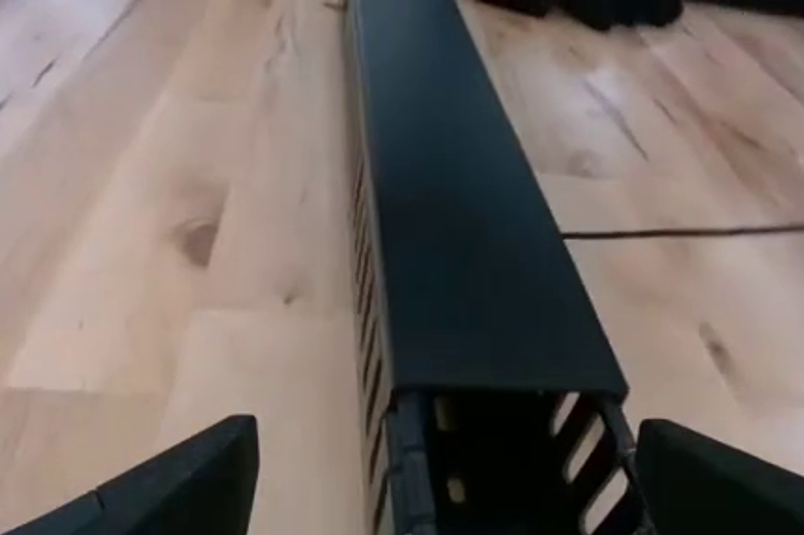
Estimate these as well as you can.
- Would the hand remain short of the slotted duct at pixel 455,281 following a 9 cm forward move along its axis? (Y/N)
- N
